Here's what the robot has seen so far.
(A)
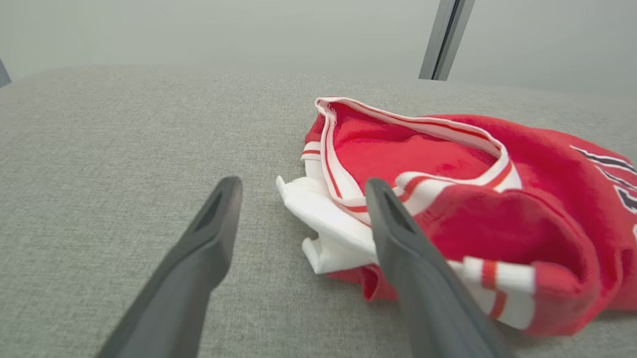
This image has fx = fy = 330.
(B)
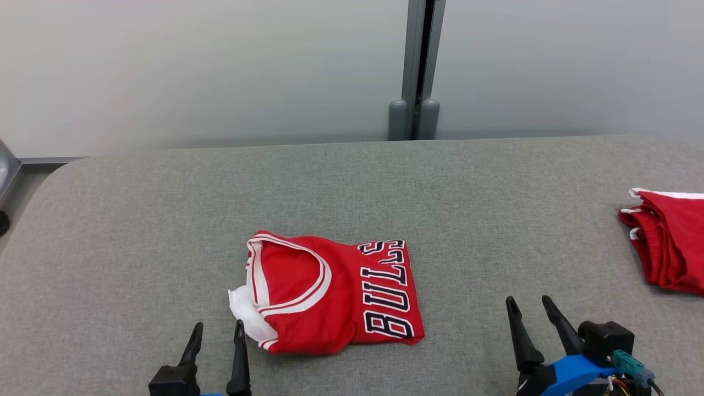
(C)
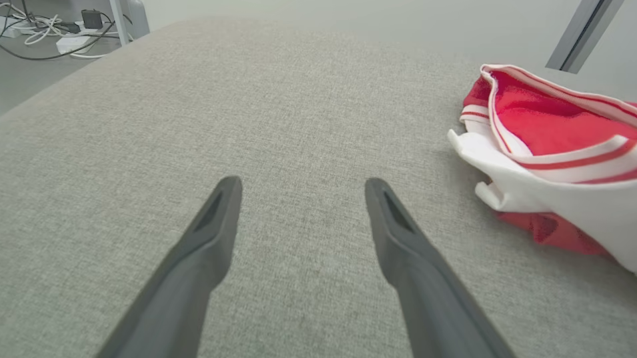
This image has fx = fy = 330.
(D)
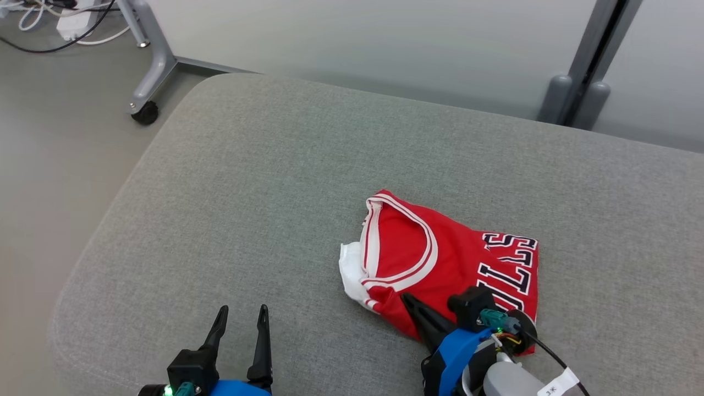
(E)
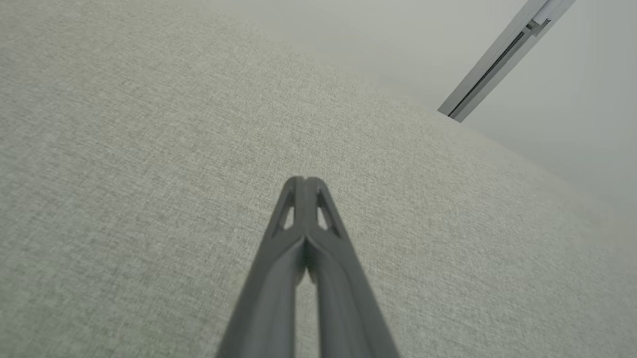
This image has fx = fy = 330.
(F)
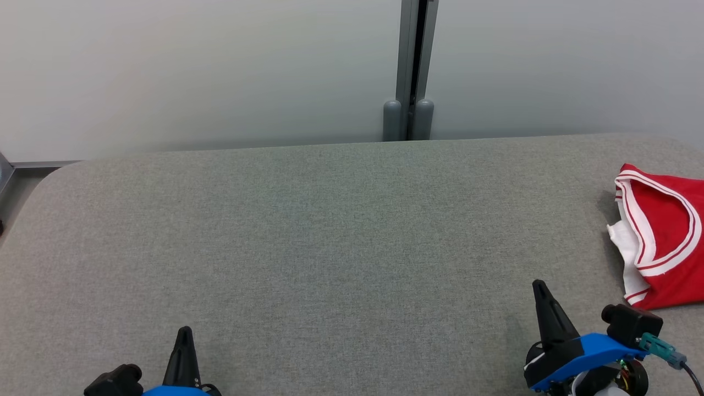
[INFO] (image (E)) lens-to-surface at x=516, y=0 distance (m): 0.572
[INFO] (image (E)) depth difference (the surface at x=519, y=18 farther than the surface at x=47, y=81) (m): 0.412
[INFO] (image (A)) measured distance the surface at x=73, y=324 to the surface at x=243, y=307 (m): 0.076
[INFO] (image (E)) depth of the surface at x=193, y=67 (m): 0.245
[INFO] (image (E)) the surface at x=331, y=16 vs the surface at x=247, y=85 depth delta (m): 0.387
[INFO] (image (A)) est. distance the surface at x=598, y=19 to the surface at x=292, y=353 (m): 0.844
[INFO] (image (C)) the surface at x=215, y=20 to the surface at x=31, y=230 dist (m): 0.358
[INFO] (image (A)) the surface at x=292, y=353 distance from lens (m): 0.145
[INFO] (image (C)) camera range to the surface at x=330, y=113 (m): 0.251
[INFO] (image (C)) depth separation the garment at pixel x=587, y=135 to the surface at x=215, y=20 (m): 0.229
